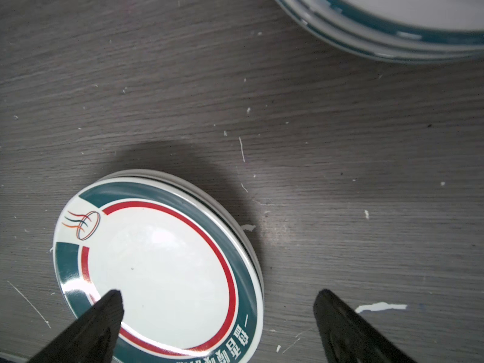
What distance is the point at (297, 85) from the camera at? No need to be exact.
13 cm

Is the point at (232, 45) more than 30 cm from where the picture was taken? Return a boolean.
false

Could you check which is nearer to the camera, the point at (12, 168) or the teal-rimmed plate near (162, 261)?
the teal-rimmed plate near (162, 261)

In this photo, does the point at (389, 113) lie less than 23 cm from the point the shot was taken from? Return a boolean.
true

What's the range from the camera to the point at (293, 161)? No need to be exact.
14 cm

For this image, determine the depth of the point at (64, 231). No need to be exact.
15 cm

